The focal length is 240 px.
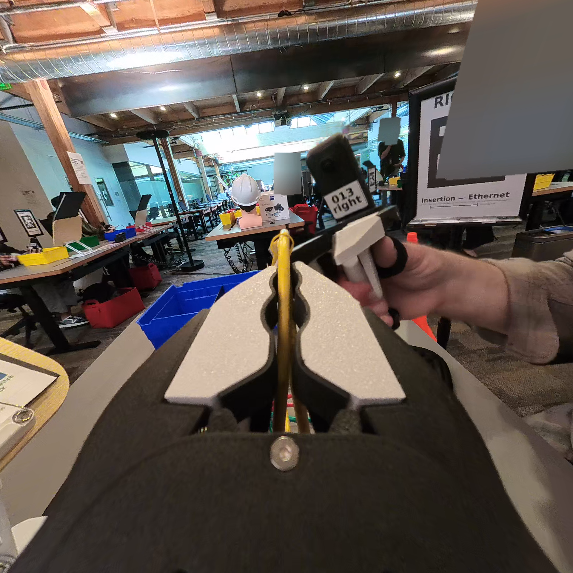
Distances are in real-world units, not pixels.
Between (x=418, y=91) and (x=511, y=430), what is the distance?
67.6 cm

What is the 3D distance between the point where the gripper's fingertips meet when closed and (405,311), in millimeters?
170

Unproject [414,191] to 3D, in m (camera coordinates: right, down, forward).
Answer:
(0.343, -0.255, 0.643)

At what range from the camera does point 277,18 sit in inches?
113.44

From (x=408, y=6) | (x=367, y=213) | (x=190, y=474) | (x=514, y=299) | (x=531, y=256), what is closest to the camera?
(x=190, y=474)

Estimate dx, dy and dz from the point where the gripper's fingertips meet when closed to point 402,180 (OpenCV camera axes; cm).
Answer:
(157.8, -143.4, 313.0)

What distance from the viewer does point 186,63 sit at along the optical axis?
3363 mm

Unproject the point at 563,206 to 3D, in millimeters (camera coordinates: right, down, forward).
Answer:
(3443, -988, 2987)

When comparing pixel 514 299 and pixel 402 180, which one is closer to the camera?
pixel 514 299

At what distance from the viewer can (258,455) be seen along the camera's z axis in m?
0.049

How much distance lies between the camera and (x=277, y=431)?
0.107m

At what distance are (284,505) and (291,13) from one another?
4.550m

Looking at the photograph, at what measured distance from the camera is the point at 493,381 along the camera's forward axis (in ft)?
3.982

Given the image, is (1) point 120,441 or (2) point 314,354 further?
(2) point 314,354

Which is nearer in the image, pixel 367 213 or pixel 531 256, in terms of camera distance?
pixel 367 213

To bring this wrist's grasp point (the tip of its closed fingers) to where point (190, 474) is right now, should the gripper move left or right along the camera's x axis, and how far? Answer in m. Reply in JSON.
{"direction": "left", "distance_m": 0.019}

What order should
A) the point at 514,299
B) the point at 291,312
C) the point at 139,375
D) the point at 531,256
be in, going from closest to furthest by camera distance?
the point at 139,375, the point at 291,312, the point at 514,299, the point at 531,256

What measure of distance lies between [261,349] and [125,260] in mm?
3661

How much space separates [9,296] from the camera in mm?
2084

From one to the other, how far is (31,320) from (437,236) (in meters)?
3.846

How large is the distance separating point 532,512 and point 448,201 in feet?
1.958

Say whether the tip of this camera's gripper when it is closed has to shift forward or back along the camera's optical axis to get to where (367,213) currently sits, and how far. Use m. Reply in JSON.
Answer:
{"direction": "forward", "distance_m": 0.077}

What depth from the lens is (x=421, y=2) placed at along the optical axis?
2.922 m

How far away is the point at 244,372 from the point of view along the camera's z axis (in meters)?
0.069

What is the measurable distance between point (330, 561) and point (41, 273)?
246.0 cm

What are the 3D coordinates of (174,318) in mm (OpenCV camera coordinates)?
(-237, 69, 509)

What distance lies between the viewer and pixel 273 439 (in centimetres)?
5.1
